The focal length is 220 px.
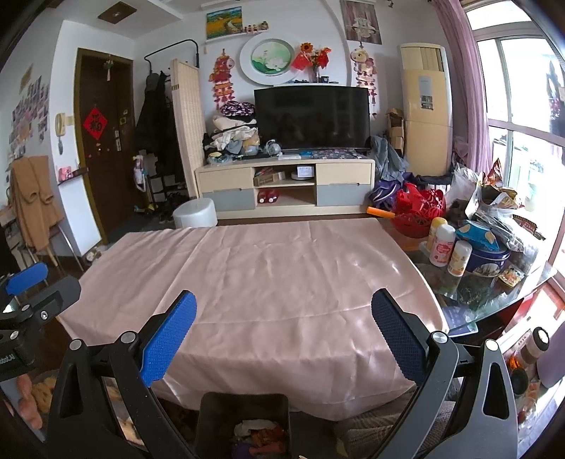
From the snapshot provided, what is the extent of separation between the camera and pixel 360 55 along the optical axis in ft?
5.055

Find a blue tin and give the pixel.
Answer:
(489, 256)

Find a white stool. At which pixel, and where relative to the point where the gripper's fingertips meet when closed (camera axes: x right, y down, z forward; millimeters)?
[195,213], offset (-595, -169, 1278)

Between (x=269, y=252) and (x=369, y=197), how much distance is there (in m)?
1.349

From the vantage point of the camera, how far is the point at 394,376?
30.8cm

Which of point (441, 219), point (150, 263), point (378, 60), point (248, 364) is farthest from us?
point (378, 60)

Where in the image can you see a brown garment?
(34, 201)

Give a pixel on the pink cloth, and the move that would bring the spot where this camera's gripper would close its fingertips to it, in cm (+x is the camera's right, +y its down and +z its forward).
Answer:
(261,268), offset (-5.2, 5.4, 40.6)

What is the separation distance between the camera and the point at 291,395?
1.150ft

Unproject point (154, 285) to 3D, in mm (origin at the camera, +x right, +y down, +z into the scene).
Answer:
(-329, 136, 482)

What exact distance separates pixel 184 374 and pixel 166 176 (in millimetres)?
2178

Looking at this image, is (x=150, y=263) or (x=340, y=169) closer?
(x=150, y=263)

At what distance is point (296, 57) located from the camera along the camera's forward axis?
5.184 feet

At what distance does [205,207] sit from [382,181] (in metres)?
1.410

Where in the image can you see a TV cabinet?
(284, 189)

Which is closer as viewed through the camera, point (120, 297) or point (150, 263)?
point (120, 297)

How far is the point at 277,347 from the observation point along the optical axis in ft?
1.076

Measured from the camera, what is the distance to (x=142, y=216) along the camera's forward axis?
2.094 m

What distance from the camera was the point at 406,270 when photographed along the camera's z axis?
0.457 m

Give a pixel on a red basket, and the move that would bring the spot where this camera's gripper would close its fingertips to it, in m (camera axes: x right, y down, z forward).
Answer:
(418, 212), offset (0.405, -0.096, 0.424)

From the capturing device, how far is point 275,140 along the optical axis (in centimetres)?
188.0

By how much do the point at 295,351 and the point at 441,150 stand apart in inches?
78.08

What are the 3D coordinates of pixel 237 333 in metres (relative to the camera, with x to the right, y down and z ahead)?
(-0.080, 0.182, 0.358)
